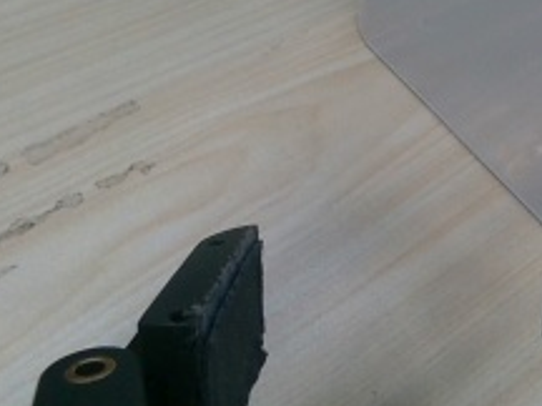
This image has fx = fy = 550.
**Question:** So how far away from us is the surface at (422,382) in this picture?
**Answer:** Around 5.4 inches.

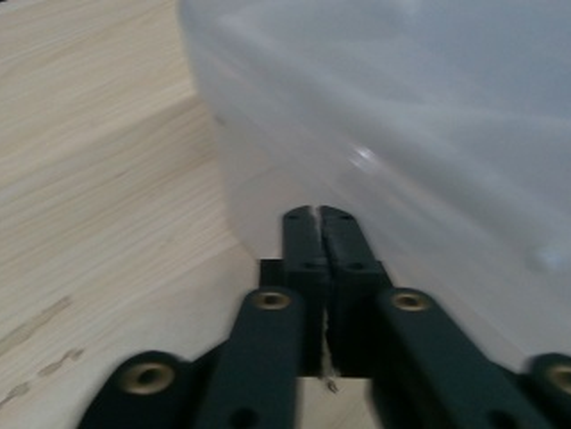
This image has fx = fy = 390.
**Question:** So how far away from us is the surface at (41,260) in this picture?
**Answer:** Around 7.6 inches.

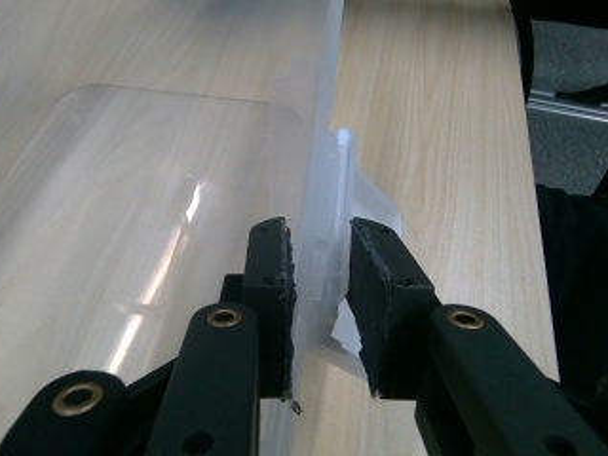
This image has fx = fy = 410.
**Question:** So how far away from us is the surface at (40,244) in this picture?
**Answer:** Around 8.3 inches.

